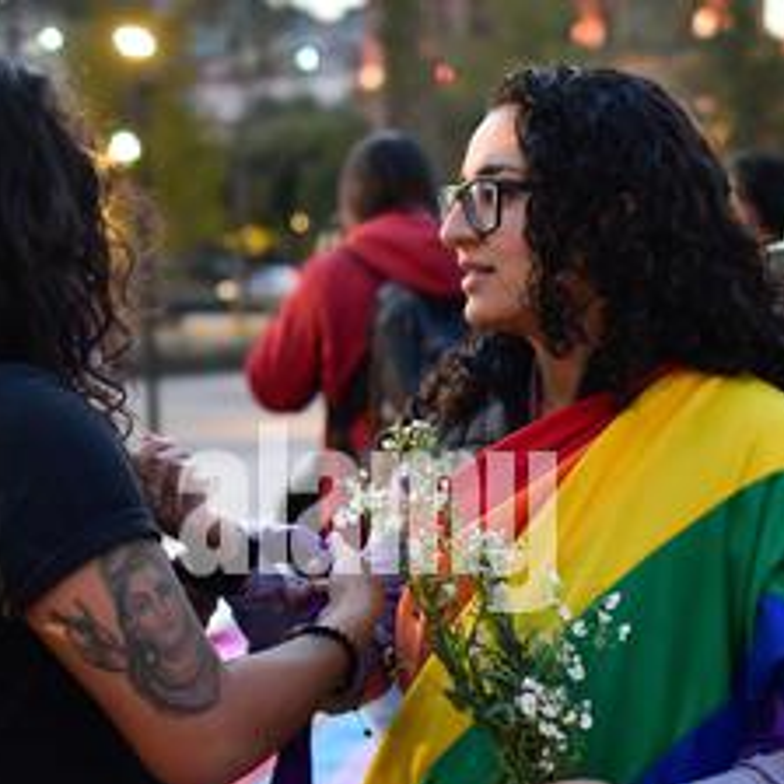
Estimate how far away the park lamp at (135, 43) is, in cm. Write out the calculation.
Edge pixels: (111, 43), (158, 43)
True size ≈ 32.8 cm
Size in pixels = 158 - 111 = 47 px
Focal length ≈ 1890 px
Distance from the camera = focal length × true size / size in pixels = 1890 × 32.8 / 47 = 1319.0 cm
